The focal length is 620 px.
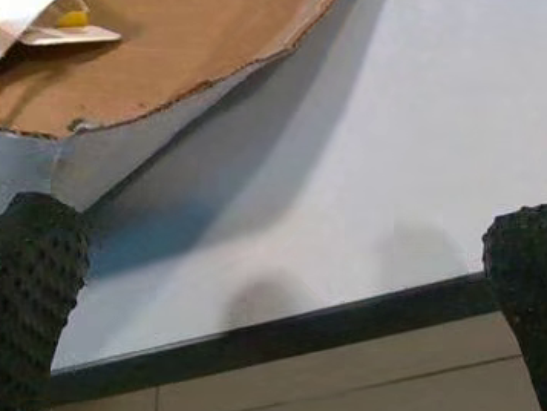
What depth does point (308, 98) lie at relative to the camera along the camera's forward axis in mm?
184

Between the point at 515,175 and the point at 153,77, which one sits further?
the point at 153,77

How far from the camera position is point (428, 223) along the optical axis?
144 mm

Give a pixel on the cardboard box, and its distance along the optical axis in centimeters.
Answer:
(169,42), 21.8 centimeters

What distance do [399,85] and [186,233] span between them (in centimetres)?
7.4

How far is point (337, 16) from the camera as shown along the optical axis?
208 mm

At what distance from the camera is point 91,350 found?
5.73 inches

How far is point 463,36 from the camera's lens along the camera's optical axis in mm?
184

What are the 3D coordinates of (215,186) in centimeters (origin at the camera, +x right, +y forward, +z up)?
(-1.6, 17.0, 0.5)

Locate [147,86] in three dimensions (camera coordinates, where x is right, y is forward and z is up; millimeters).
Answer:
(-41, 201, 39)

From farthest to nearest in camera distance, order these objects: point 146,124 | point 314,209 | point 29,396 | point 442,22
point 442,22, point 314,209, point 146,124, point 29,396

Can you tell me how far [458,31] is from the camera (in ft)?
0.611

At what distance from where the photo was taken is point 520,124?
0.513 ft

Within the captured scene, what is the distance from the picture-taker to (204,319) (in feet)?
0.471

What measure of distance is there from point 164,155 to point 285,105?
0.128 feet

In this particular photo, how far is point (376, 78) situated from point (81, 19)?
113mm

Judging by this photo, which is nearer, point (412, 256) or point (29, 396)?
point (29, 396)

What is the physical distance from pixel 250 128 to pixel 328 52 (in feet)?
0.125
